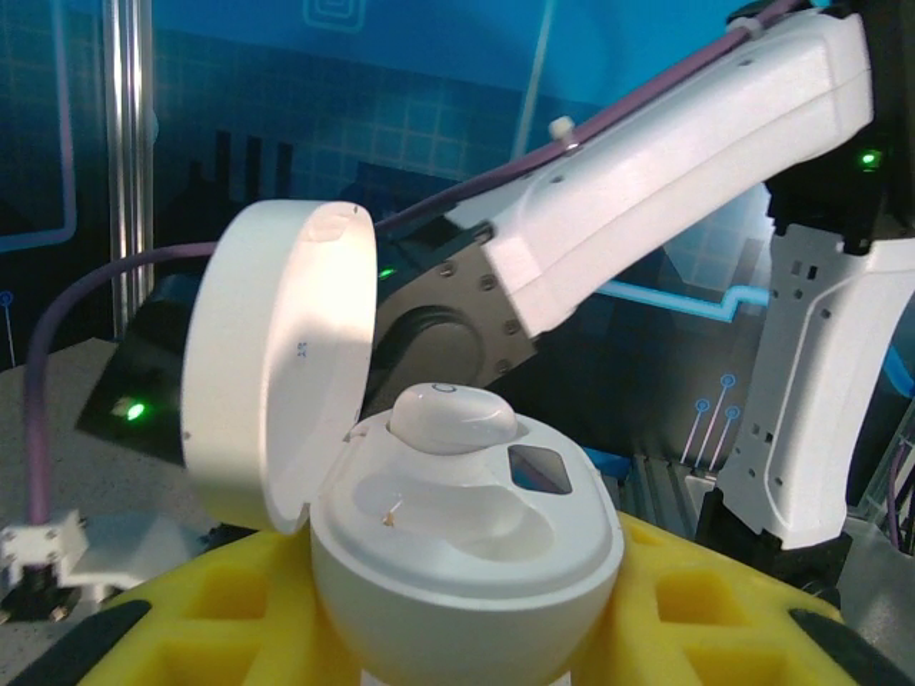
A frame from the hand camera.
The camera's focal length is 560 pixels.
Question: Would it be incorrect to say the lid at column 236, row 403 sits farther from the lens than the white earbud at column 436, row 418?
Answer: Yes

Question: Is the claim 'the white earbud at column 436, row 418 is nearer the camera than the lid' false?
Answer: Yes

Question: Which direction, right or left, must x grow across the image so that the white earbud at column 436, row 418 gets a larger x than the lid?
Answer: Right

Question: To drag the lid away from the white earbud at column 436, row 418, should I pull it leftward in the picture?
Answer: Yes

